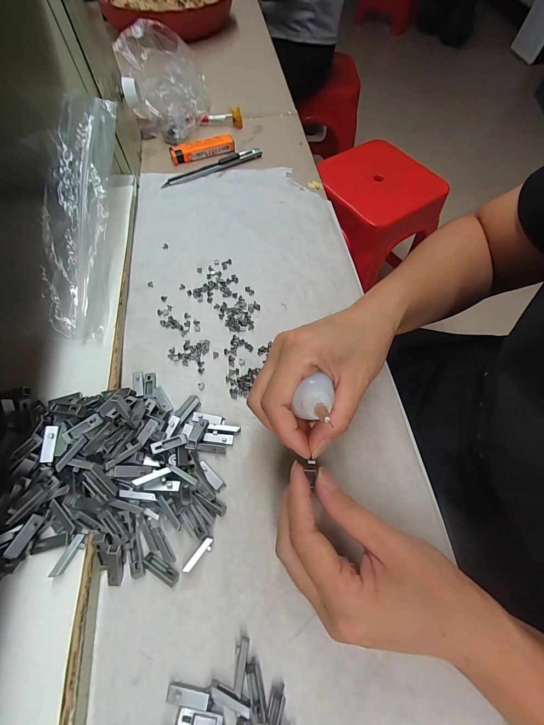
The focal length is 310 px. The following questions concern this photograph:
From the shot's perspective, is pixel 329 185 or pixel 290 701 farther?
pixel 329 185

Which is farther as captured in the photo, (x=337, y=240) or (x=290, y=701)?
(x=337, y=240)

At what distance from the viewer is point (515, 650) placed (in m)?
0.143

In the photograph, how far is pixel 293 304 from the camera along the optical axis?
0.956 ft

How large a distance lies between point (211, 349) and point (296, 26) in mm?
1007

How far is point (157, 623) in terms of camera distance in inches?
7.26

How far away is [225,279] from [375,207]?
58.6cm

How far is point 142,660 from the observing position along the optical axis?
0.177 metres

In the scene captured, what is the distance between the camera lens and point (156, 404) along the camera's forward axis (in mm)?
238

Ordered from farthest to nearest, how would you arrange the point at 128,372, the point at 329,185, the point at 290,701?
the point at 329,185 → the point at 128,372 → the point at 290,701

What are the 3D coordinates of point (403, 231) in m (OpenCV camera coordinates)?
(0.330, -0.329, 0.769)

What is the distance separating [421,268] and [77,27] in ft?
1.124

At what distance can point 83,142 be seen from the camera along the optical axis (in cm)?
24.9

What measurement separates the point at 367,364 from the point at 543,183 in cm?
21.7

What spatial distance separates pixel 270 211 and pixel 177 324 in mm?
175

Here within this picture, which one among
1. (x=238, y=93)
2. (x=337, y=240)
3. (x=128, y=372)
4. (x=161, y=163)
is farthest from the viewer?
(x=238, y=93)

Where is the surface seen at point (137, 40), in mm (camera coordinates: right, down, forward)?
(-158, -378, 359)

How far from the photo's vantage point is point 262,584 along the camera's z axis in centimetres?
19.5

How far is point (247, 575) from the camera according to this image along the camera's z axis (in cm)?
19.7

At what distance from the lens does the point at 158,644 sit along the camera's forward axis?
0.180 metres

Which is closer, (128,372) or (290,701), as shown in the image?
(290,701)

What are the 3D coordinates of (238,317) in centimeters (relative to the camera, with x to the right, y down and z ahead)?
(-3.1, -4.1, 28.3)

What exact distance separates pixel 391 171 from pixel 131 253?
75.5cm
